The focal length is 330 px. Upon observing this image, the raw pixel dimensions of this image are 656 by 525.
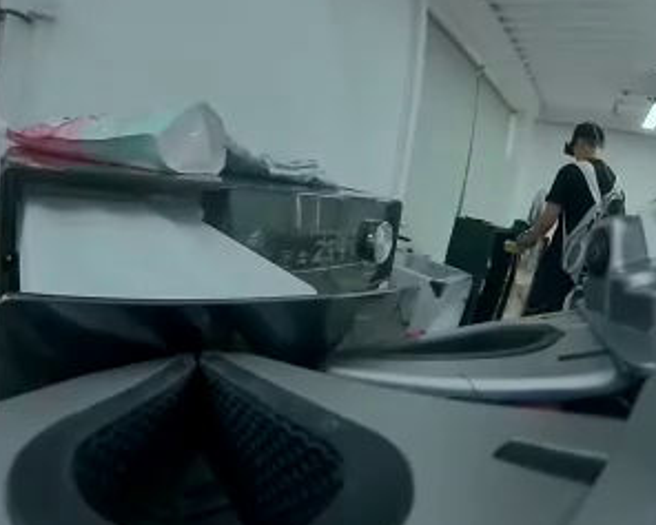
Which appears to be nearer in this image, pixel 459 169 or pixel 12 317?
pixel 12 317

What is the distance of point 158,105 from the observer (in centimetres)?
83.9

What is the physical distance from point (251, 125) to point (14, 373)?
120.0cm

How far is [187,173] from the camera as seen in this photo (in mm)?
307

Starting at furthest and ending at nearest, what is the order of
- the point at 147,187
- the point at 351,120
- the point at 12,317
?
the point at 351,120 > the point at 147,187 > the point at 12,317

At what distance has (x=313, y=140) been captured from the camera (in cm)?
141.6

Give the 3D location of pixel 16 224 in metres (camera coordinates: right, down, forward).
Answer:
(-0.225, -0.020, 0.174)

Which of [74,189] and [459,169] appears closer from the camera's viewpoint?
[74,189]

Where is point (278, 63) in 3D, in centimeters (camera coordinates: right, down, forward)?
(-14.4, -75.2, 114.4)

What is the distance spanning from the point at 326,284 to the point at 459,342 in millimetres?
336

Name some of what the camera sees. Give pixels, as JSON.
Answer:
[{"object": "drawer", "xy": [140, 255]}, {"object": "person", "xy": [577, 202]}]

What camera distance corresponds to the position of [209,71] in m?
0.94

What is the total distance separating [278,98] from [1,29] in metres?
0.98

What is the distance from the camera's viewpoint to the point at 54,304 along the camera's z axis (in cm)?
7.9

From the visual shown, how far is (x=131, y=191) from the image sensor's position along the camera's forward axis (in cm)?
24.5

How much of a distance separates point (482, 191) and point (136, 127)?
14.368 feet

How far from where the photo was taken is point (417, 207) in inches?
107.86

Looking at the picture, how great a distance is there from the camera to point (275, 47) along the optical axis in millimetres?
1114
